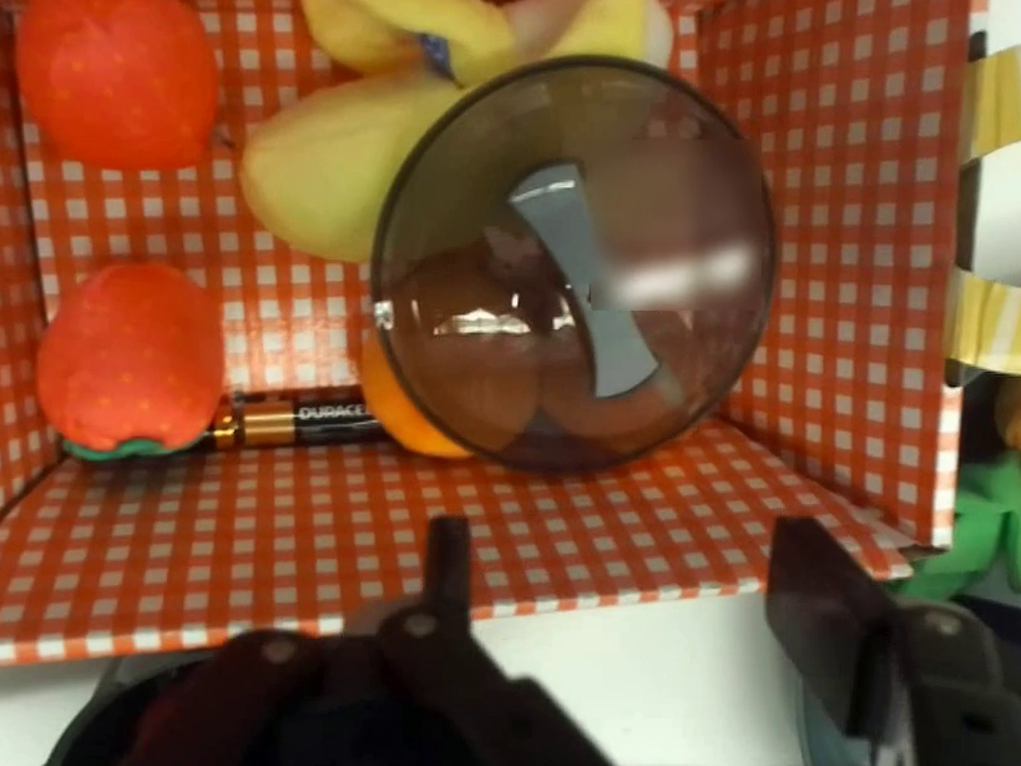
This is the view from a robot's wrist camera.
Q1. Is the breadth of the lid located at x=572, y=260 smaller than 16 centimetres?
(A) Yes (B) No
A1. (A)

